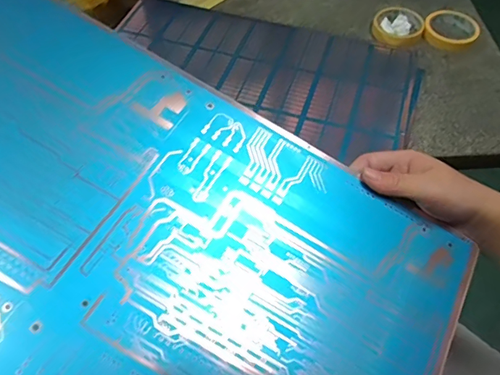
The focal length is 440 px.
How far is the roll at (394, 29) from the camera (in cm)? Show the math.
Endpoints: (370, 27), (424, 27)
True span ≈ 9.8 cm
Span in pixels = 424 − 370 = 54 px
Distance = focal length × true span / span in pixels = 440 × 9.8 / 54 = 79.9 cm
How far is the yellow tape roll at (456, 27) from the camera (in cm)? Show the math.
Endpoints: (424, 30), (481, 30)
True span ≈ 10.6 cm
Span in pixels = 481 − 424 = 57 px
Distance = focal length × true span / span in pixels = 440 × 10.6 / 57 = 81.8 cm
